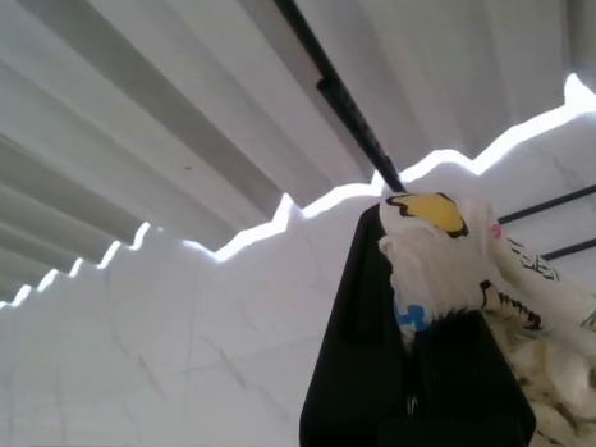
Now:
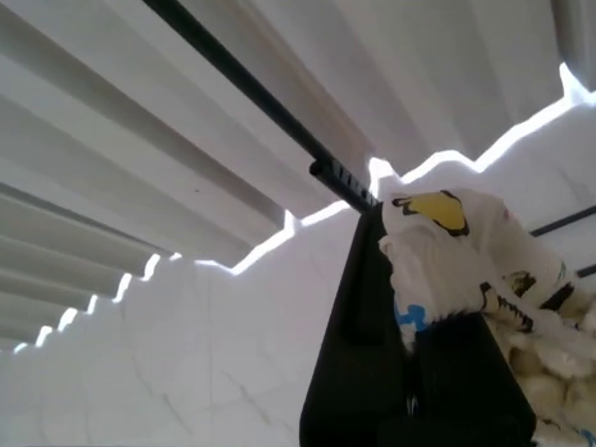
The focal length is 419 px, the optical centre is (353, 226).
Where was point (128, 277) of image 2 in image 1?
[116, 244]
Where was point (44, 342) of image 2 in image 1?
[22, 301]
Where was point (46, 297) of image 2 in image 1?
[31, 255]
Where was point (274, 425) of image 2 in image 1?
[250, 390]
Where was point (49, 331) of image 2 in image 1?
[28, 290]
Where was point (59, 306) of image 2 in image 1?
[43, 266]
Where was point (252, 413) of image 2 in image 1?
[229, 378]
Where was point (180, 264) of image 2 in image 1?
[169, 238]
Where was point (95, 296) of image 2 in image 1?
[80, 259]
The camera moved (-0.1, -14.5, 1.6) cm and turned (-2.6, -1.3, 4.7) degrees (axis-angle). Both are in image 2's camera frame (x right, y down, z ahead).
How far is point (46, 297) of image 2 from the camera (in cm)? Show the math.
Match in image 1: (31, 255)
Lens distortion: small
Corrected for the turn = (31, 255) rotated by (2.6, 1.3, -4.7) degrees = (50, 261)
Shift in y = 261 - 297 = -36 px
Pixels from centre = 261 - 226 = 35 px
Depth = (focal length * move down - pixels from centre * move ahead) / shift = (419 * (-14.5) - 35 * 1.6) / (-36) = (-6075.5 - 56) / (-36) = -6131.5 / (-36) = 170.3 cm
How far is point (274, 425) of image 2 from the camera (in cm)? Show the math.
Match in image 1: (250, 390)
Lens distortion: small
Corrected for the turn = (250, 390) rotated by (2.6, 1.3, -4.7) degrees = (274, 375)
Shift in y = 375 - 425 = -50 px
Pixels from centre = 375 - 226 = 149 px
Depth = (focal length * move down - pixels from centre * move ahead) / shift = (419 * (-14.5) - 149 * 1.6) / (-50) = (-6075.5 - 238.4) / (-50) = -6313.9 / (-50) = 126.3 cm
